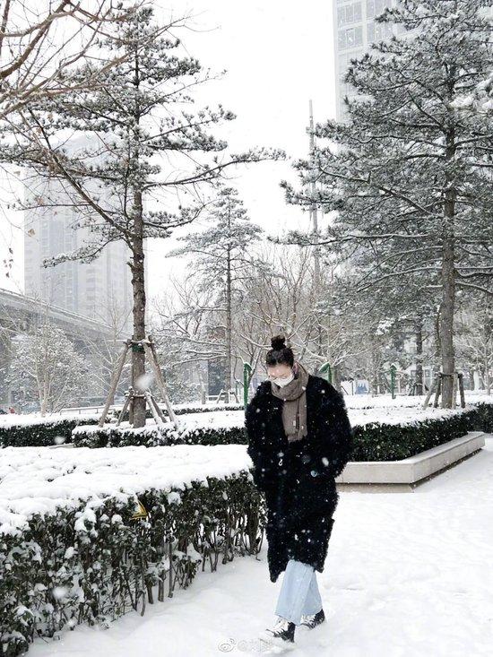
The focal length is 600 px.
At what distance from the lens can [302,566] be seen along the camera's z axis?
11.5 ft

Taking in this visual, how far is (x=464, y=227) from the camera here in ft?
48.5

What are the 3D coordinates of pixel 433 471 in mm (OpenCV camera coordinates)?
(3046, 2323, 9766)

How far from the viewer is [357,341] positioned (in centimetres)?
2894

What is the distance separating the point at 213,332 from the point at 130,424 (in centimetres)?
1633

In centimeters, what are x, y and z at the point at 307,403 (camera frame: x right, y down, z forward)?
(37, 46, 363)

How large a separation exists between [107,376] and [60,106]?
106 ft

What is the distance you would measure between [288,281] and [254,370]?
13.9 ft

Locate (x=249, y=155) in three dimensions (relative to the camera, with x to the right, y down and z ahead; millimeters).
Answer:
(61, -3363, 11648)

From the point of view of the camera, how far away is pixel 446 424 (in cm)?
1187

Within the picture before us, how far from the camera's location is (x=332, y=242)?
48.2 ft

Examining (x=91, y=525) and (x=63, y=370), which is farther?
(x=63, y=370)

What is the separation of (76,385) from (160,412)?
21372 millimetres

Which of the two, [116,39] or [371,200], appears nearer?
[116,39]

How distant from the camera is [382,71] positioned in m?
12.8

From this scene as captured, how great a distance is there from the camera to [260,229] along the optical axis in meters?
25.3

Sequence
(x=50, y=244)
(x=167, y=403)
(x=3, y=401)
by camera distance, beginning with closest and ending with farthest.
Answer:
1. (x=167, y=403)
2. (x=50, y=244)
3. (x=3, y=401)

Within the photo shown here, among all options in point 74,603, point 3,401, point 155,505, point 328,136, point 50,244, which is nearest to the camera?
point 74,603

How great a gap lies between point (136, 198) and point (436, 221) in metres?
6.74

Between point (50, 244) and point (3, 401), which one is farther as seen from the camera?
point (3, 401)

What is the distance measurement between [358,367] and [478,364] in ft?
29.1

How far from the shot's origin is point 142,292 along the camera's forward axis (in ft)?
41.4

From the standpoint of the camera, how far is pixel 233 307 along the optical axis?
92.8 feet
